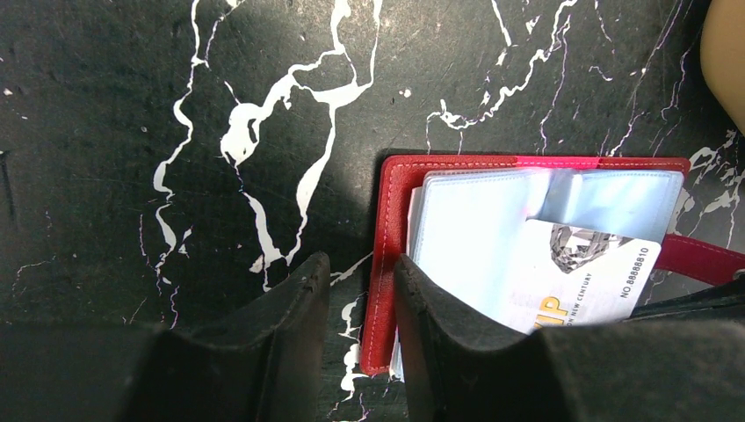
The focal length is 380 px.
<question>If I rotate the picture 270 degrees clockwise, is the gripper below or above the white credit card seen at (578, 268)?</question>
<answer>below</answer>
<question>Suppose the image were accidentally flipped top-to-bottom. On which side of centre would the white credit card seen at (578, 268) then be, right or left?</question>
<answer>right</answer>
